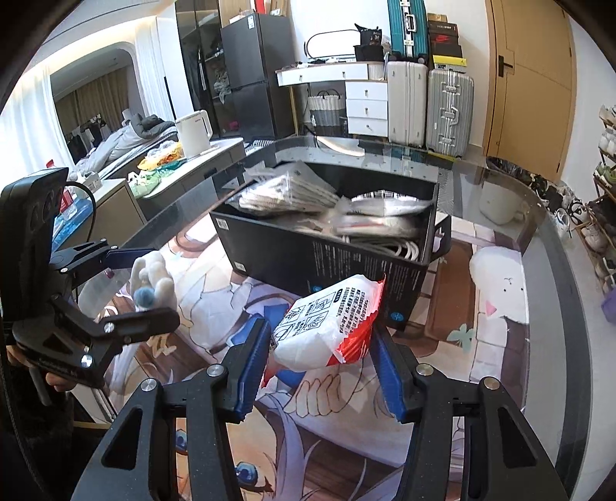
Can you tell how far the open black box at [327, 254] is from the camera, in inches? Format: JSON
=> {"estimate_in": 6.0}
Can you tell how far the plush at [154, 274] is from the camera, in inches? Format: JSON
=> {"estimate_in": 5.2}
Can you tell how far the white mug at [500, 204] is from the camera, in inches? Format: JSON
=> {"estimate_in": 12.1}
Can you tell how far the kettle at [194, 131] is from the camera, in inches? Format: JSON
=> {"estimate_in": 34.4}
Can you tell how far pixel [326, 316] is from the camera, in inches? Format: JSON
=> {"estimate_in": 4.1}
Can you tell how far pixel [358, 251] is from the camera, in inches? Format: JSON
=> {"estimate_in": 5.4}
